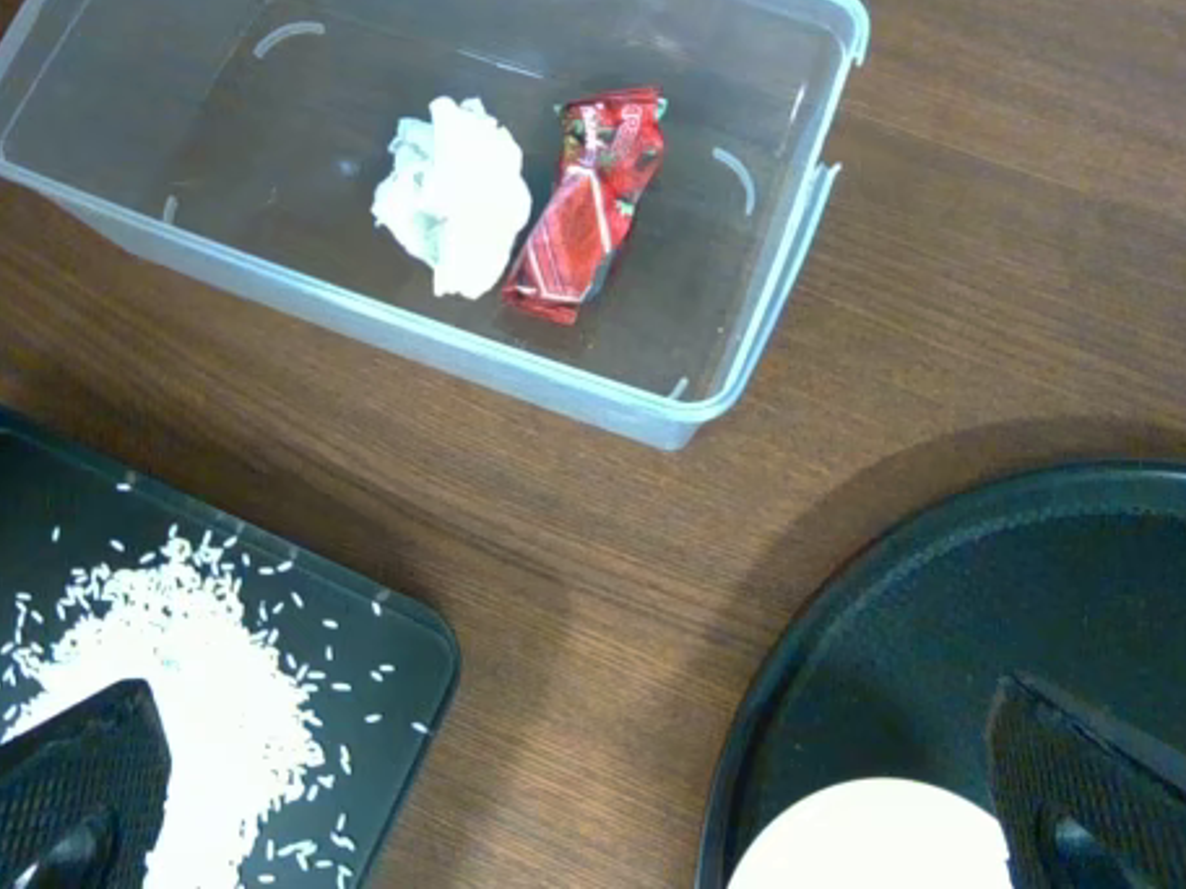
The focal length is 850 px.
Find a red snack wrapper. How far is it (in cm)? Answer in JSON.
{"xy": [612, 123], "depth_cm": 39.4}
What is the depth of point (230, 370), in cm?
39.7
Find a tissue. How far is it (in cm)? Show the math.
Pixel: (451, 201)
Edges: (400, 243), (515, 145)
Span in pixels = √((515 - 400)² + (243 - 145)²) = 151 px
Real span ≈ 6.8 cm
Distance from the camera = focal length × real span / span in pixels = 850 × 6.8 / 151 = 38.3 cm
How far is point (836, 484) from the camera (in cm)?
37.2
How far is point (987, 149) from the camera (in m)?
0.418
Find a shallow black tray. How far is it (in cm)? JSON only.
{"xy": [1179, 588], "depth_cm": 35.1}
